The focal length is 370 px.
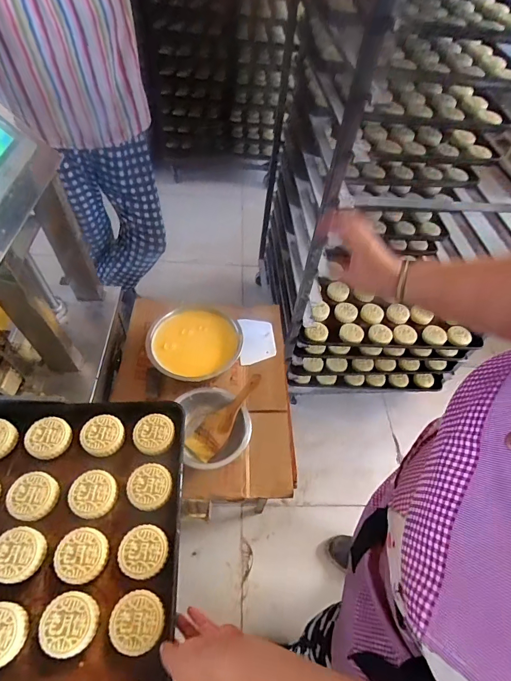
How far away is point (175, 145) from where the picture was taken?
2216mm

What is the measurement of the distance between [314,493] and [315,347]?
1.776ft

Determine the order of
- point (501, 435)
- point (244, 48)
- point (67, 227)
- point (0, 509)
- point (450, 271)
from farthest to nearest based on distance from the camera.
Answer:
point (244, 48) → point (67, 227) → point (0, 509) → point (450, 271) → point (501, 435)

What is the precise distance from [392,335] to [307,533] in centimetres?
71.3

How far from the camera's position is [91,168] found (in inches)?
42.87

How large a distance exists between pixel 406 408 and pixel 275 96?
186.6cm

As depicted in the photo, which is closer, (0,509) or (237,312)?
(0,509)

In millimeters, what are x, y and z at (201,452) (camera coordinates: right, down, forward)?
(-116, 241, 806)

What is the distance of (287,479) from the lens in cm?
81.1

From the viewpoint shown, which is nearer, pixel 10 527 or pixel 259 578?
pixel 10 527

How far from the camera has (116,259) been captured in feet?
4.36

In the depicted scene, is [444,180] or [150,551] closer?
[150,551]

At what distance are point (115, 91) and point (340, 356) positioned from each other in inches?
38.35

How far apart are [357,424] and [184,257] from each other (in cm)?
114.8

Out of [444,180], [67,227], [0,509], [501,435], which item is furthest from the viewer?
[444,180]

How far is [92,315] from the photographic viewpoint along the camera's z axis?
88.6 centimetres

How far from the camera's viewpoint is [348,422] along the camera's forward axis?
1.47 meters

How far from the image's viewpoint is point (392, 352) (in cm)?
120.8

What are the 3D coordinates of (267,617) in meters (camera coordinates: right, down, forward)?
(0.035, 0.803, 1.081)

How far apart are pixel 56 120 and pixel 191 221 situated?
1.26 meters

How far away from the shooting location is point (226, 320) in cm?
99.6

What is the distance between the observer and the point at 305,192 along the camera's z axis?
1178 mm

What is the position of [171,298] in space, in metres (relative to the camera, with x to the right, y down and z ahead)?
(-0.425, -0.212, 1.883)
